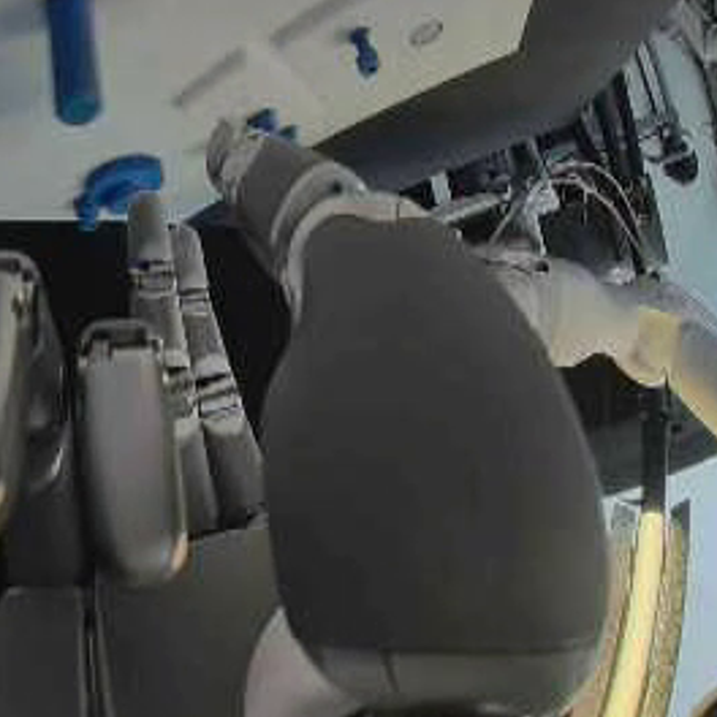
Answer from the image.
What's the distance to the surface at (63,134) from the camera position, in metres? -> 0.142 m
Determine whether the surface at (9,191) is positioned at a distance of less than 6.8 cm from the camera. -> no
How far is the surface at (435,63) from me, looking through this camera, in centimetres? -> 24.6 cm
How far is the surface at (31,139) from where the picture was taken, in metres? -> 0.128 m
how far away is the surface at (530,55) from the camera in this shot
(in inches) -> 11.3 in
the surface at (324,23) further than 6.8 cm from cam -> yes
